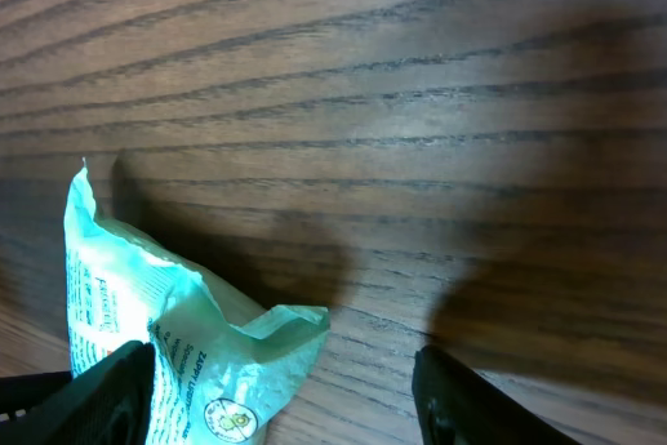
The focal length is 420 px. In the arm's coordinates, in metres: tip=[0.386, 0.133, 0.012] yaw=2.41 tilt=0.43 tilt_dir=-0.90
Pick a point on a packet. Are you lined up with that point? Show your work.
Packet: at (236, 352)
Where the gripper would land: (285, 364)
Error right in the image ≈ -0.008 m
Error up in the image ≈ 0.006 m
Image right, in the arm's axes = (cos(yaw), sin(yaw)) = (cos(2.41), sin(2.41)) = (-0.744, 0.668)
Image up, in the arm's axes = (-sin(yaw), cos(yaw)) = (-0.668, -0.744)
Move = error right · image right + error up · image up = -0.008 · (-0.744, 0.668) + 0.006 · (-0.668, -0.744) = (0.002, -0.010) m
Target = tip + move = (0.386, 0.133) + (0.002, -0.010) = (0.388, 0.123) m
Distance to move = √(0.002² + (-0.010)²) = 0.010 m
Lined up (within 0.02 m)? 0.010 < 0.02, so yes
